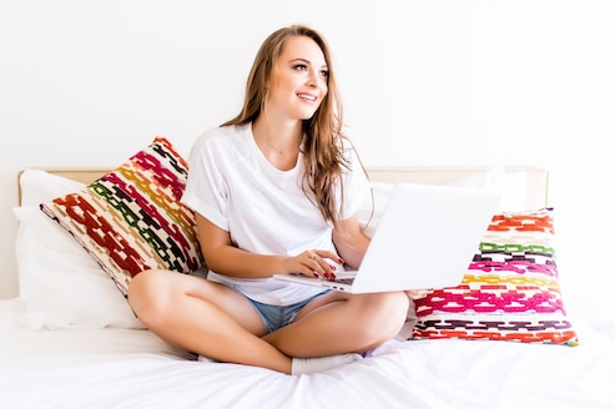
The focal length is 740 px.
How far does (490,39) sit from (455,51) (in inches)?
4.5

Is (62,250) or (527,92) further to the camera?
(527,92)

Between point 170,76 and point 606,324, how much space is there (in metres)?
1.58

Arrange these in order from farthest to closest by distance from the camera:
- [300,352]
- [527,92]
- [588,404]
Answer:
[527,92] > [300,352] > [588,404]

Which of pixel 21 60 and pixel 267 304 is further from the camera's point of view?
pixel 21 60

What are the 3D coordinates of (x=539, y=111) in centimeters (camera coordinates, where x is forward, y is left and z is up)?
(230, -72, 29)

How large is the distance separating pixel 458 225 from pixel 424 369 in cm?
29

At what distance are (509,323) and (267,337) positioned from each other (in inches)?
21.8

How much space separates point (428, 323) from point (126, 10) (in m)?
1.25

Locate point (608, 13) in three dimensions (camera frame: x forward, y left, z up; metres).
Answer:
(2.27, -0.92, 0.59)

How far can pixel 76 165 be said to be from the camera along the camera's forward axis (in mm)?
2223

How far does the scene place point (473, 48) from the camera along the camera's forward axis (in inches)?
89.0

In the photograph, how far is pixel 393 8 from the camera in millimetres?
2228

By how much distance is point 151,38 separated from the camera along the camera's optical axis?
219 cm

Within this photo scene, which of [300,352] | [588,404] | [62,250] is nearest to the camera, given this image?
[588,404]

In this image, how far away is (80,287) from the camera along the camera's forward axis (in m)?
1.81

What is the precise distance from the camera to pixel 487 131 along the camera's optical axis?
2.29m

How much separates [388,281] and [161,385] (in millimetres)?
440

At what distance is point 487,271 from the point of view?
1806 mm

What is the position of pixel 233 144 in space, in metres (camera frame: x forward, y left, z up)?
(1.73, 0.17, 0.14)

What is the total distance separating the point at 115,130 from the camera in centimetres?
222

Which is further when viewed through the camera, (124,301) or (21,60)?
(21,60)

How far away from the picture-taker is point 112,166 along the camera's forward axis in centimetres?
223
